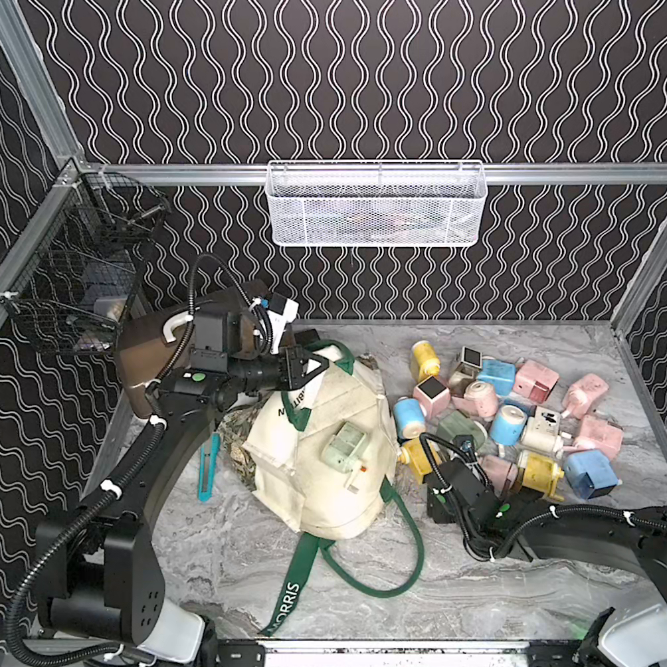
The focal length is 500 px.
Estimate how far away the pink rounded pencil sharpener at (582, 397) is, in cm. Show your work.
Real size ≈ 10.9 cm
Edge pixels: (563, 416), (601, 378)
Size in pixels = √((601 - 563)² + (416 - 378)²) = 54 px
Distance from the camera = focal length · real size / size in pixels = 500 · 10.9 / 54 = 100.9 cm
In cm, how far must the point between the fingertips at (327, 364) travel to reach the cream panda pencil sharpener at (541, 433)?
46.7
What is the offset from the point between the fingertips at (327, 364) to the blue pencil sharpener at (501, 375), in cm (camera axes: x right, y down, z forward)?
35.5, 1.7, 25.2
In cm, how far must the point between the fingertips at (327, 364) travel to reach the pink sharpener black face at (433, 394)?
28.4
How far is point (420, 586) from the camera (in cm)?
84.4
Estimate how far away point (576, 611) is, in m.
0.818
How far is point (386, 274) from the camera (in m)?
1.172
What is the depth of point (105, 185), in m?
0.943
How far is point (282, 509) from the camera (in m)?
0.836
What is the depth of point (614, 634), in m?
0.624
